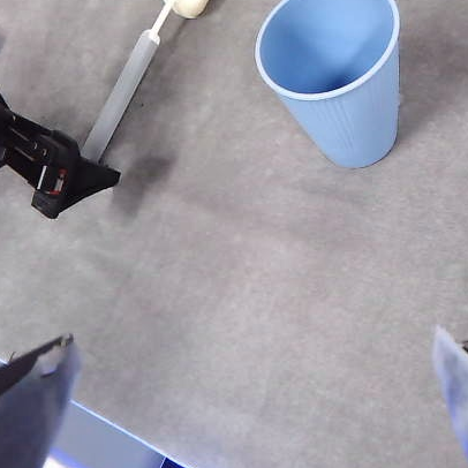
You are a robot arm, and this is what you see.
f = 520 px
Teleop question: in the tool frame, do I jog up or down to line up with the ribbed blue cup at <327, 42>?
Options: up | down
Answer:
up
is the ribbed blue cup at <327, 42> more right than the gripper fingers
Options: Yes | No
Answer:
Yes
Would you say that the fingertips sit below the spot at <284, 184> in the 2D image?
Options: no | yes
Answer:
yes
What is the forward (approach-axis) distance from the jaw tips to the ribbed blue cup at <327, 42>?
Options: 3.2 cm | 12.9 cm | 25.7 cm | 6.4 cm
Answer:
25.7 cm
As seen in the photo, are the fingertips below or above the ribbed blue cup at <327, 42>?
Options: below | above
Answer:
below
